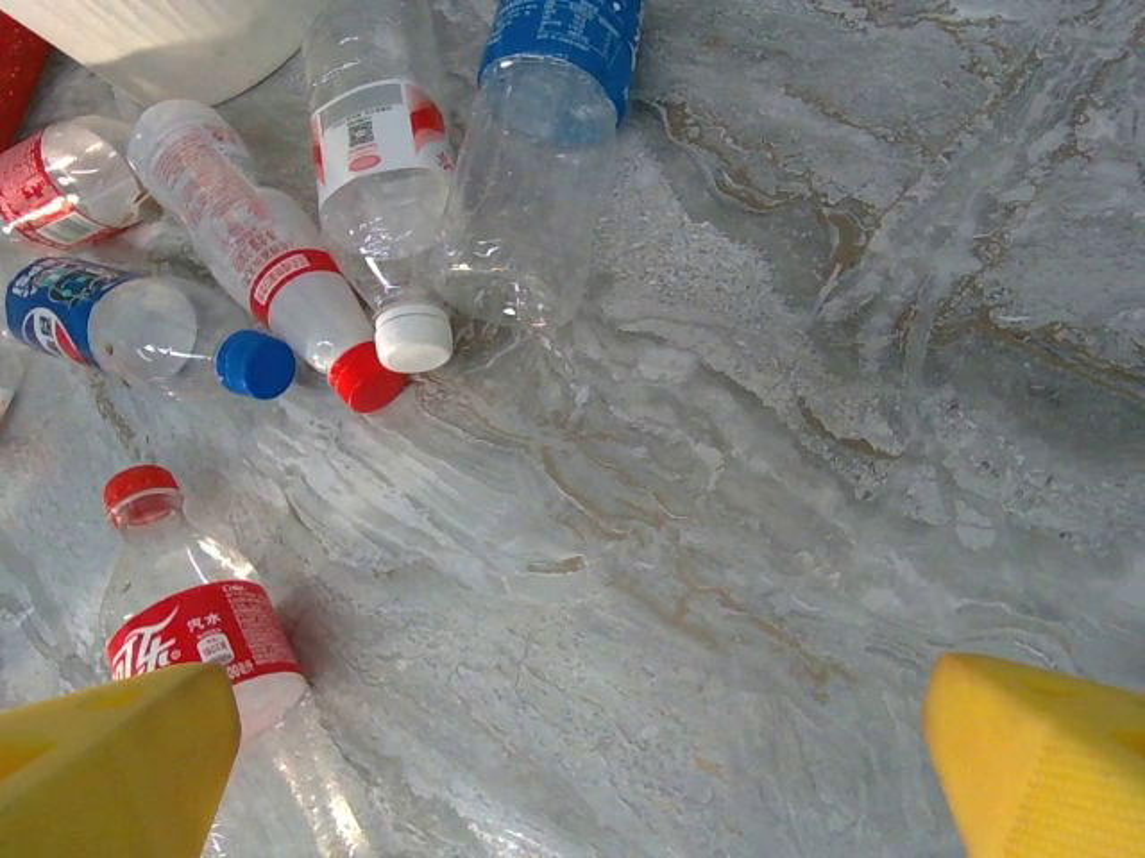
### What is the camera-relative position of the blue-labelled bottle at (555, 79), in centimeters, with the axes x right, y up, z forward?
[-0.8, 14.3, 28.3]

